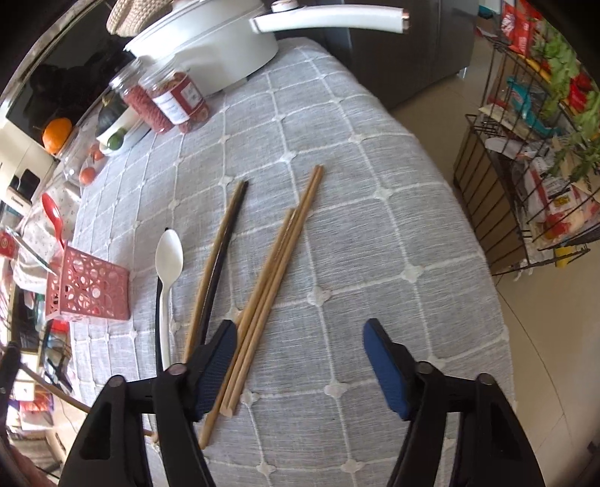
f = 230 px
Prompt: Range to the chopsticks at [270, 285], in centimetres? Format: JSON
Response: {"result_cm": 17.7}

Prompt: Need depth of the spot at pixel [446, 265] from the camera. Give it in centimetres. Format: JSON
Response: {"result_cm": 15.0}

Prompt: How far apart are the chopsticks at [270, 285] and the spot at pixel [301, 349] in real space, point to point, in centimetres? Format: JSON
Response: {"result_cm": 5.4}

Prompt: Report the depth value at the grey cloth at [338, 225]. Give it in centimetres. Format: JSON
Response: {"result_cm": 18.2}

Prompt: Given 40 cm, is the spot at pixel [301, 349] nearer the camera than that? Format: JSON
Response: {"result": true}

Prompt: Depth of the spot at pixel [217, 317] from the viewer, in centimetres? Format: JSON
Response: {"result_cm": 18.6}

